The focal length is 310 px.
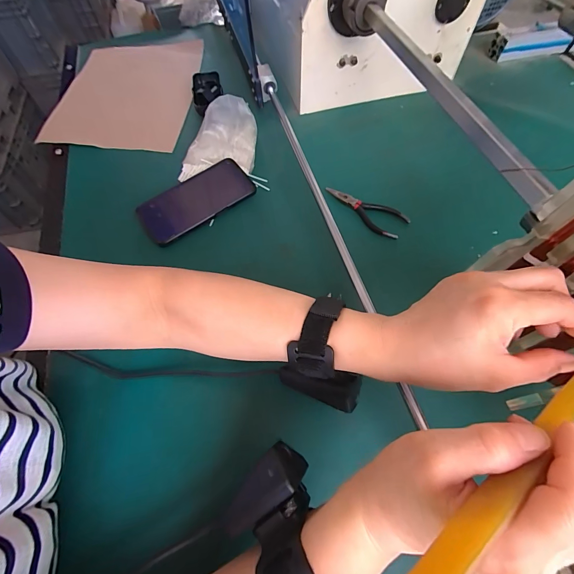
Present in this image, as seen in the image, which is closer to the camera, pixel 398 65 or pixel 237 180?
pixel 237 180

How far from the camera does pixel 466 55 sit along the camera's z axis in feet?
2.07

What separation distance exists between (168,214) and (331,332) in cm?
32.5

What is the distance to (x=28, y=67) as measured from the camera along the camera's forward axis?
58.09 inches

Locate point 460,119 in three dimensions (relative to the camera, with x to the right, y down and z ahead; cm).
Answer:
(17.1, -16.5, 30.7)

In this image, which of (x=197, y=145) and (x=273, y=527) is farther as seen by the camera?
(x=197, y=145)

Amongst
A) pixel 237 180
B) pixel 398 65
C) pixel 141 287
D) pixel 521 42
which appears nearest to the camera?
pixel 141 287

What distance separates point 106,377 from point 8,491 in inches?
5.03

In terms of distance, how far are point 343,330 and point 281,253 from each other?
24.2cm

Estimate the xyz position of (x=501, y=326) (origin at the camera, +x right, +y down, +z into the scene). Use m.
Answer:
(0.120, 0.022, 0.175)

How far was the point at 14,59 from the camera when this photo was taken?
1.43m

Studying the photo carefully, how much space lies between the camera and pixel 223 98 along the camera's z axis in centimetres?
50.5

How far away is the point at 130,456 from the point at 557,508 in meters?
0.33

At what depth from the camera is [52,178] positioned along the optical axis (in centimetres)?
156.5

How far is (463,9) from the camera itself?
0.50m

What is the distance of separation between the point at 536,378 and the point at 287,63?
0.67 meters

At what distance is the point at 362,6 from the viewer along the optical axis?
413mm

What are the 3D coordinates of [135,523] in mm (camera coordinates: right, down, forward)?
(-136, 213, 280)

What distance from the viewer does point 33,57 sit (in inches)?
57.34

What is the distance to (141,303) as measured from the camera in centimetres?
24.7

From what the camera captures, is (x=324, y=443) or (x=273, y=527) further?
(x=324, y=443)

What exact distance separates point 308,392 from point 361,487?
0.10 meters

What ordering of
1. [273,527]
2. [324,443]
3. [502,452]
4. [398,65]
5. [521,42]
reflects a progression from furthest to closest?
[521,42] > [398,65] > [324,443] > [273,527] > [502,452]
